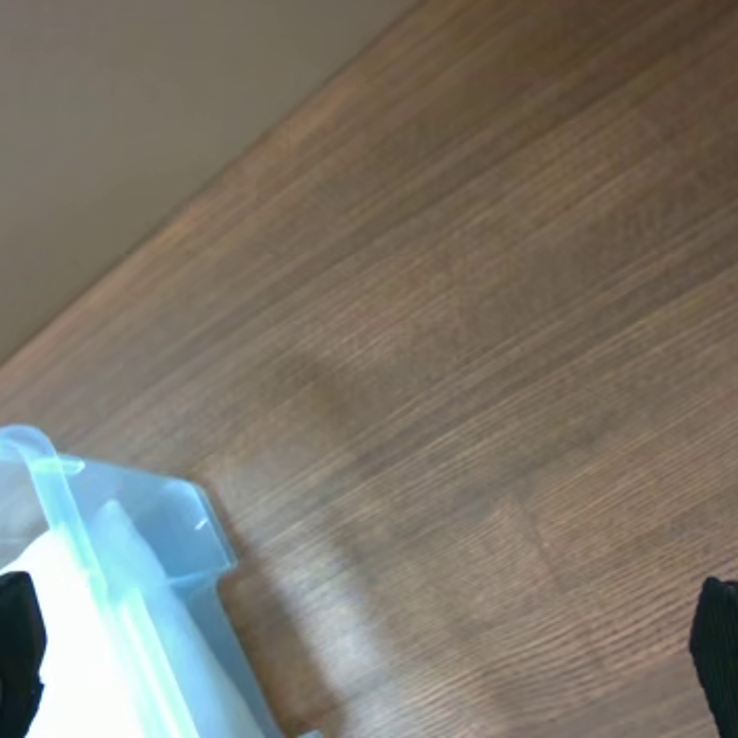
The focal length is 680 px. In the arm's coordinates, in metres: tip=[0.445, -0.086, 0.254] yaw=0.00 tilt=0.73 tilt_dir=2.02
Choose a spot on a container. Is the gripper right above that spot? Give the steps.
Container: at (109, 528)
Where the gripper would land: (580, 537)
Error right in the picture ≈ -0.196 m
Error up in the picture ≈ 0.004 m
Picture right, in the arm's axes = (cos(yaw), sin(yaw)) = (cos(0.00), sin(0.00)) = (1.000, 0.000)
Picture up, in the arm's axes = (-sin(yaw), cos(yaw)) = (0.000, 1.000)
Move = error right × picture right + error up × picture up = -0.196 × (1.000, 0.000) + 0.004 × (0.000, 1.000) = (-0.196, 0.004) m
New position = tip + move = (0.445, -0.086) + (-0.196, 0.004) = (0.249, -0.082) m
Distance to move = √((-0.196)² + 0.004²) = 0.196 m
Lined up (within 0.02 m)? 0.196 ≥ 0.02, so no
